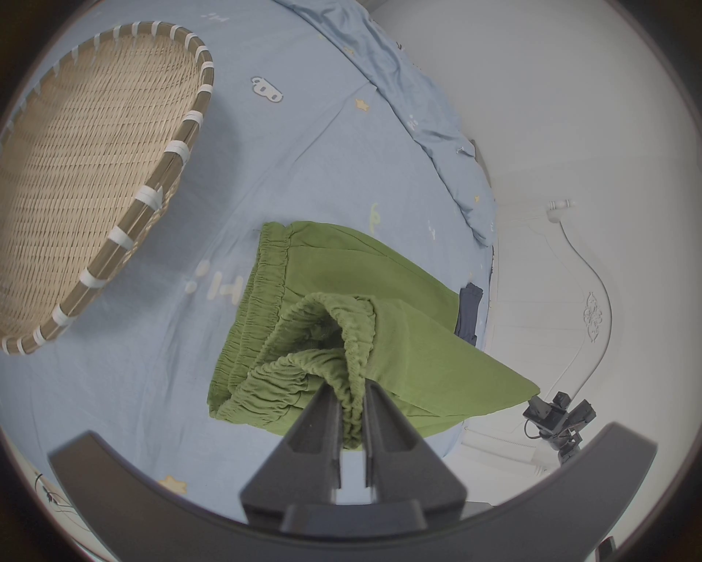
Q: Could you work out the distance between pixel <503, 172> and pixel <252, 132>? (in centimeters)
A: 186.8 centimeters
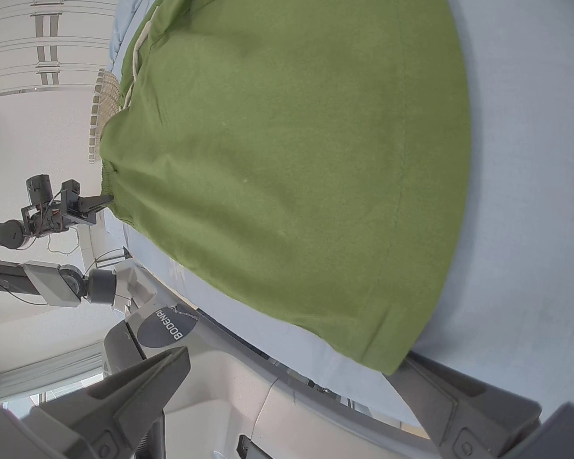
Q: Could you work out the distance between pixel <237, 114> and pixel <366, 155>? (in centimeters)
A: 8.5 centimeters
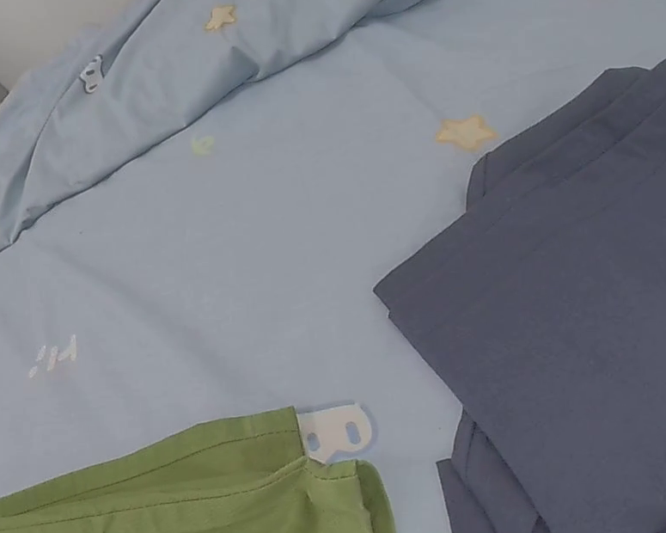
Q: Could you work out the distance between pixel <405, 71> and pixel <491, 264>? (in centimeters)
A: 19.9 centimeters
